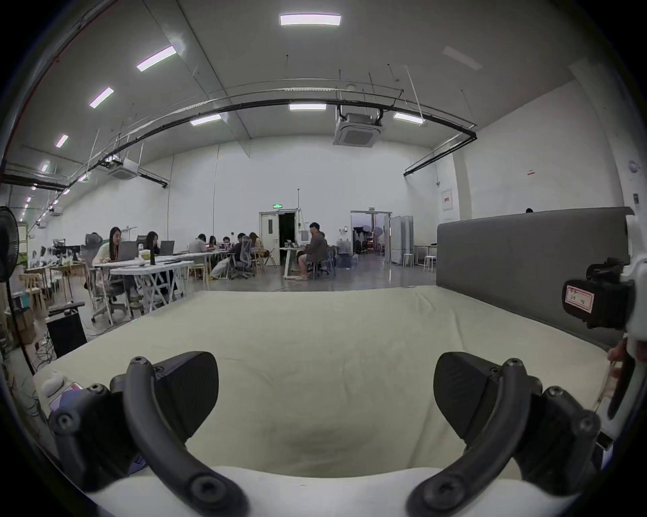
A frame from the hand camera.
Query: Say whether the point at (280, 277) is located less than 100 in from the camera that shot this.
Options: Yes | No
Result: No
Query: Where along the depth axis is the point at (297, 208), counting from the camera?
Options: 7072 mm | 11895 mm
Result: 7072 mm
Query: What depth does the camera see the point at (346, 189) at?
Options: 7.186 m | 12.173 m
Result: 7.186 m
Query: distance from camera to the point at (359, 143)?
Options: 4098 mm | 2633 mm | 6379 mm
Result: 4098 mm
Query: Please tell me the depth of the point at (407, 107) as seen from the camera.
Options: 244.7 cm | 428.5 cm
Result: 428.5 cm
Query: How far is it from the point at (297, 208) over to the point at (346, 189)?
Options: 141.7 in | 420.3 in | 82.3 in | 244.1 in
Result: 82.3 in
